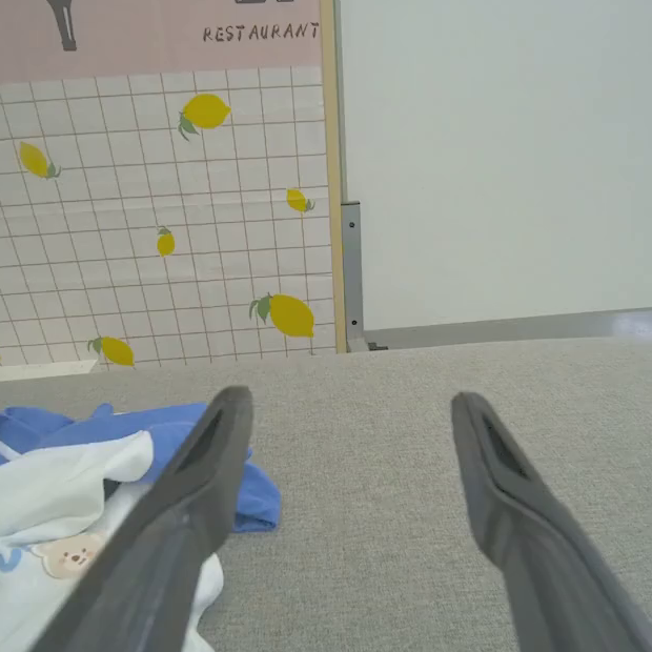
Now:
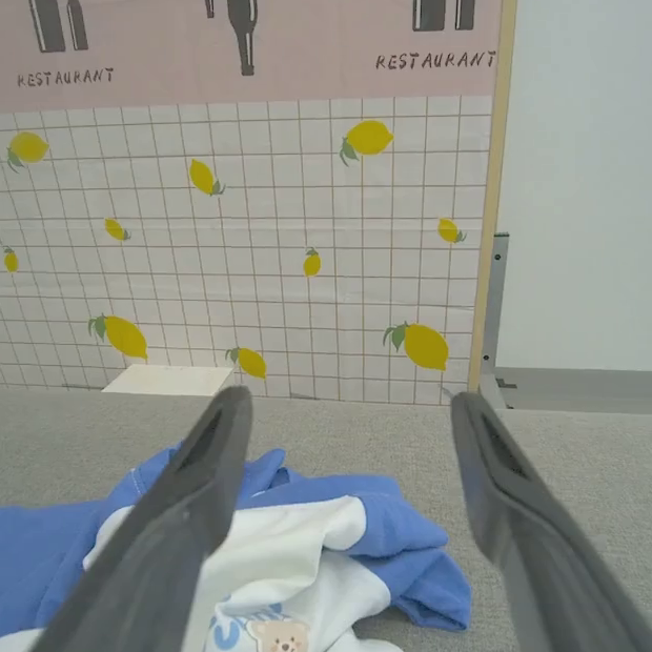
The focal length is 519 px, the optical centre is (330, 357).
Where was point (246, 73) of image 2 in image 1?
[68, 48]
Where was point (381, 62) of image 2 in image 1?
[208, 35]
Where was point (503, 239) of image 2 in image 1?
[354, 207]
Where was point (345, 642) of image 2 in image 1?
hidden
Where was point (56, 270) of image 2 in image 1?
out of view
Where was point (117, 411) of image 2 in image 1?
out of view
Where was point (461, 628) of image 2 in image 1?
[272, 527]
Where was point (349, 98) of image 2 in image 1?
[181, 72]
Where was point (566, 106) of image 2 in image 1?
[395, 77]
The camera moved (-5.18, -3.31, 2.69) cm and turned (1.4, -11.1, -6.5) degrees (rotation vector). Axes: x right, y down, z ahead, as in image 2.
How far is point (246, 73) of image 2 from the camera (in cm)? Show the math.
In image 1: (68, 48)
Lens distortion: too large to triangulate
Depth by eye ≈ 79.2 cm
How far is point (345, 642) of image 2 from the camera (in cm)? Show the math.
In image 1: hidden, so can't triangulate
Depth by eye ≈ 21.2 cm
